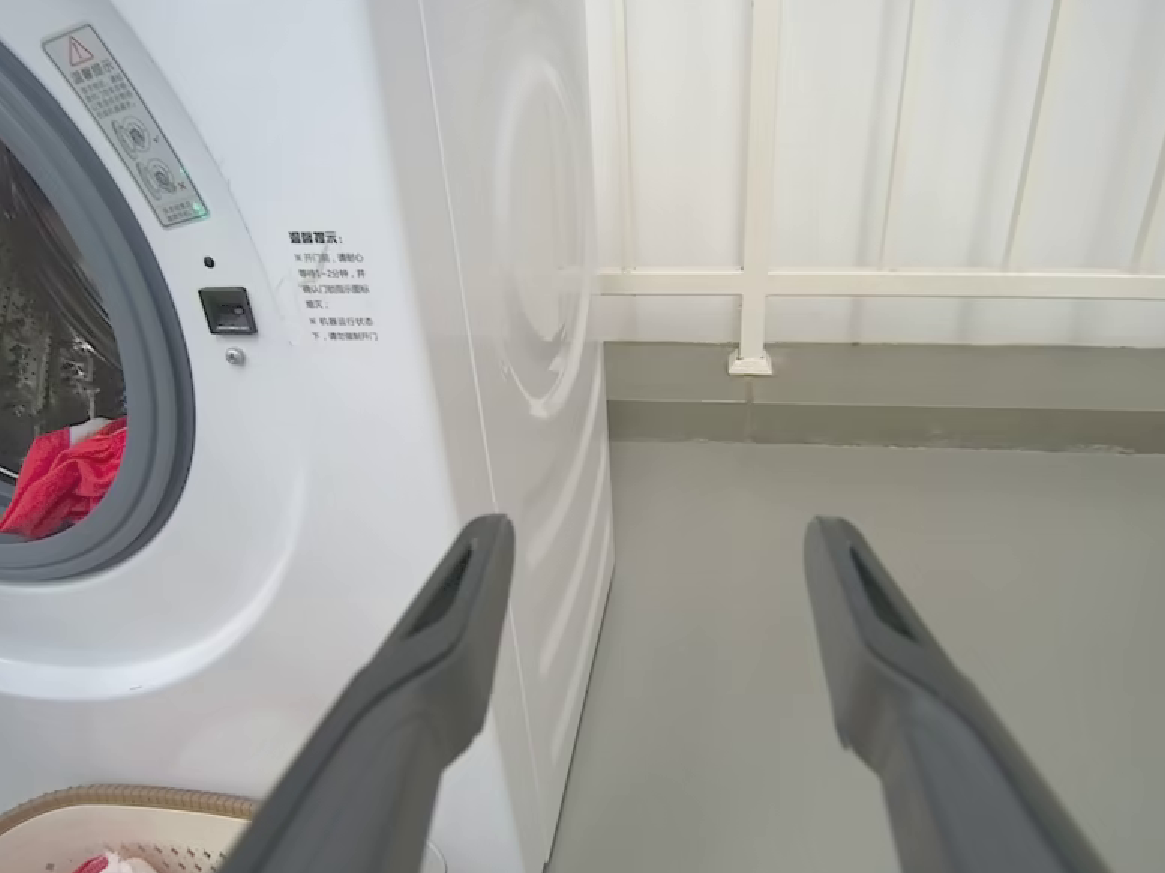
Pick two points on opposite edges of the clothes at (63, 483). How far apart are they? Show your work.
Physical size ≈ 8.2 cm
Opposite edges: (42, 537), (88, 423)
Apparent size = √((88 - 42)² + (537 - 423)²) = 123 px
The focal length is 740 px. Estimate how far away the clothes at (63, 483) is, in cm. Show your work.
Depth = focal length · physical size / apparent size = 740 · 8.2 / 123 = 49.3 cm
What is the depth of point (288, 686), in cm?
44.7
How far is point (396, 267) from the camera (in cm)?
31.0
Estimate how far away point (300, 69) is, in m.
0.275
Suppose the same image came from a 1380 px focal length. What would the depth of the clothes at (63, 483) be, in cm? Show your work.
Depth = focal length · physical size / apparent size = 1380 · 8.2 / 123 = 92.0 cm
